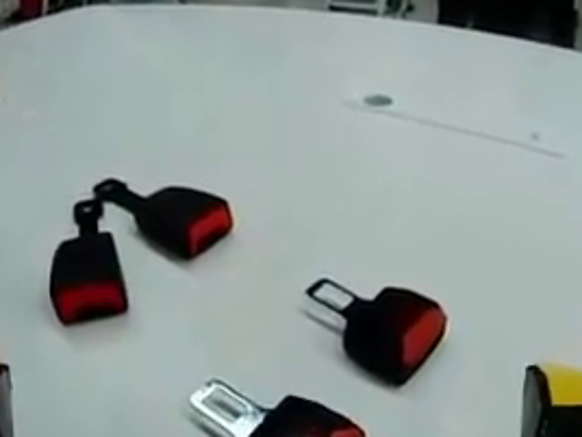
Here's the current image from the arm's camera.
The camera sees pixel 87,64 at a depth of 89.0 cm.
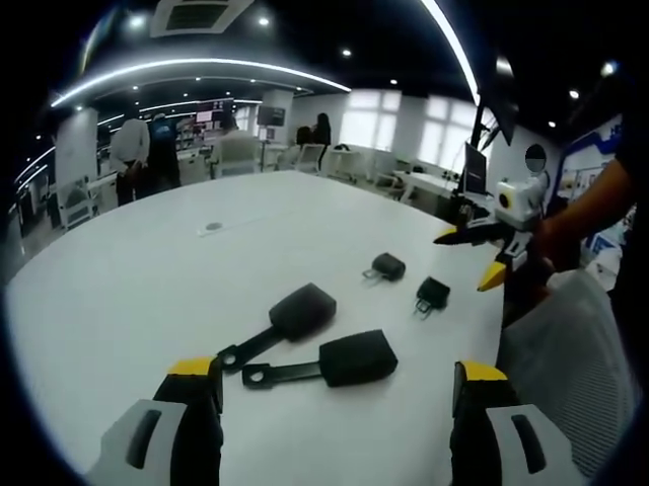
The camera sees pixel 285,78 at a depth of 398.7 cm.
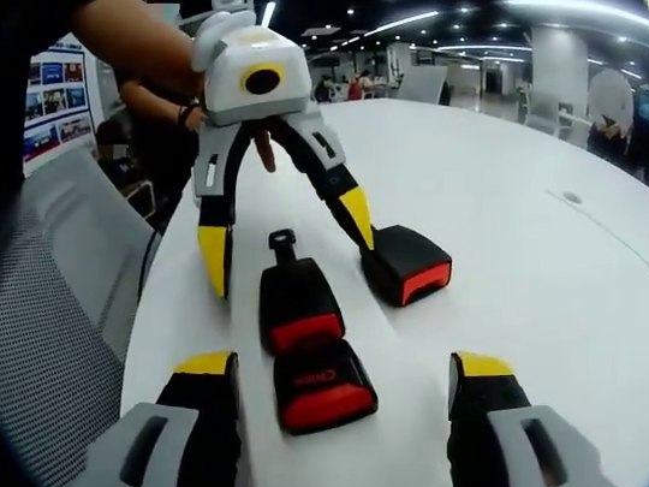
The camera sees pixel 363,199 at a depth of 19.2 cm.
